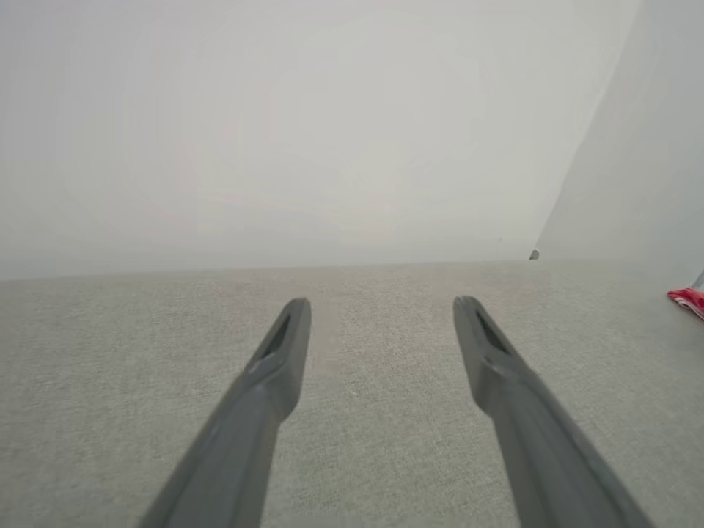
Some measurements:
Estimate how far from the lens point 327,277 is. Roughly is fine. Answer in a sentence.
Its depth is about 34 cm.
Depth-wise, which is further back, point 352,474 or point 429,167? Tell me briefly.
point 429,167
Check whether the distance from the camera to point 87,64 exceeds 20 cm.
yep
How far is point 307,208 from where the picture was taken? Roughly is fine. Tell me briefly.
About 51 cm.
